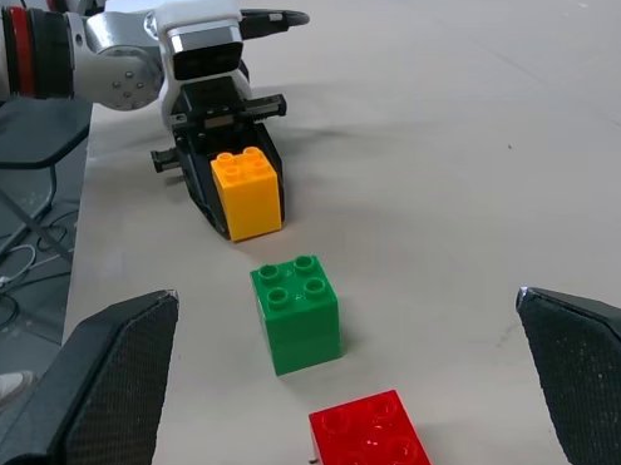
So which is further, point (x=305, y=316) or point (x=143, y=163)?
Point (x=143, y=163)
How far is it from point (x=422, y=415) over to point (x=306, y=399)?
0.047 m
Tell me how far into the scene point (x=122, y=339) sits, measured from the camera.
0.071 m
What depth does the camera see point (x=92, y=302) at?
0.258 m
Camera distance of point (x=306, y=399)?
0.204 m
